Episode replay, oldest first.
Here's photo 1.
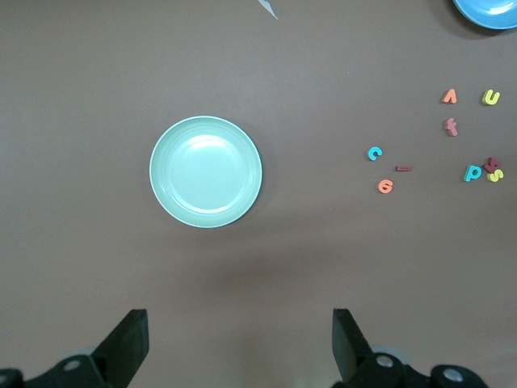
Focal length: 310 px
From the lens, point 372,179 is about 58 cm away.
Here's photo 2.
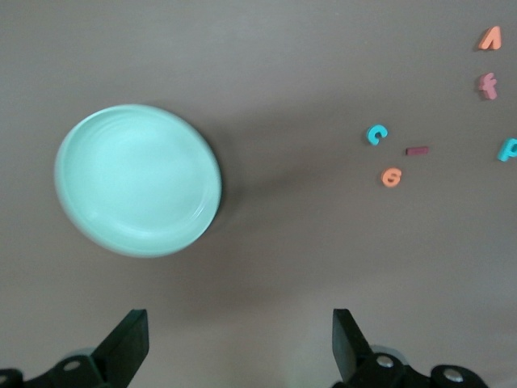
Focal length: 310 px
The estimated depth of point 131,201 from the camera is 41 cm.
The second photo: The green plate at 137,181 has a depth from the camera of 40 cm.
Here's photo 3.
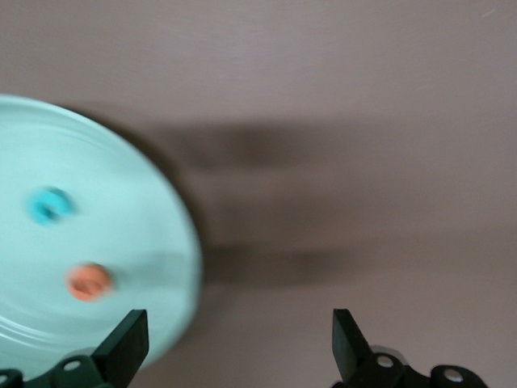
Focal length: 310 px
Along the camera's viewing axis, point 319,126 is 20 cm out.
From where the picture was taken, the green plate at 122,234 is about 21 cm away.
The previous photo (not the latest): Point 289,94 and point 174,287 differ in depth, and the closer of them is point 289,94.
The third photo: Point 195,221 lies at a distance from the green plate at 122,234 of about 5 cm.
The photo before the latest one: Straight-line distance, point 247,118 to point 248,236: 17 cm.
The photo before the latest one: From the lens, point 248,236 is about 45 cm away.
